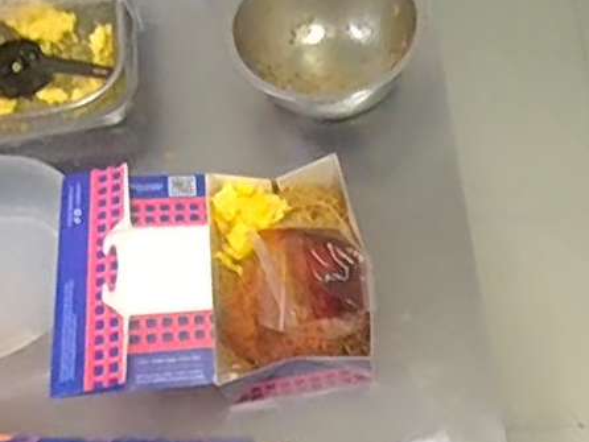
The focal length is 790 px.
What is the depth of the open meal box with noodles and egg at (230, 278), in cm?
59.8
